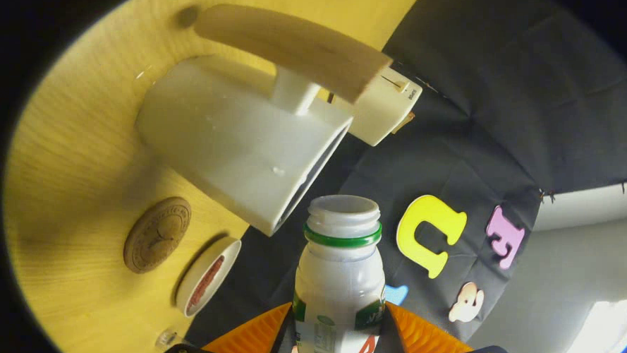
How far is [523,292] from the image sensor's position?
974mm

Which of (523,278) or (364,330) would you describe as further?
(523,278)

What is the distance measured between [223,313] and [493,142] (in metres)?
1.653

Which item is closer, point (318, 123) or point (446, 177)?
point (318, 123)

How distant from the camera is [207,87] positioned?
10.3cm

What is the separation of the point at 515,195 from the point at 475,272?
2.106 feet

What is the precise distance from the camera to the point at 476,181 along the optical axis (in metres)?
0.974

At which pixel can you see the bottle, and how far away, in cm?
(338,283), 9.6 cm

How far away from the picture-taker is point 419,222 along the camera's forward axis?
2.804 feet

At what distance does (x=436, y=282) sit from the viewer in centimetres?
78.8

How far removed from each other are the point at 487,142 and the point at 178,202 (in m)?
1.411

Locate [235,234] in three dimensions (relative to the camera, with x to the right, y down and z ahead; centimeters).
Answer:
(-18.7, 14.9, 50.7)

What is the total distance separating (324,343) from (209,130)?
0.141 metres

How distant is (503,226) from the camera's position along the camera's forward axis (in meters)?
0.944

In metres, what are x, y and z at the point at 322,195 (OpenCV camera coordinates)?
(0.032, 0.075, 0.819)

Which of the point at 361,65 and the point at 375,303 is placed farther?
the point at 375,303

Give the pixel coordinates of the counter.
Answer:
(89, 185)

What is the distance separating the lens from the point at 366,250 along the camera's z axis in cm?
10.0

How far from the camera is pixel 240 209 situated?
0.109m
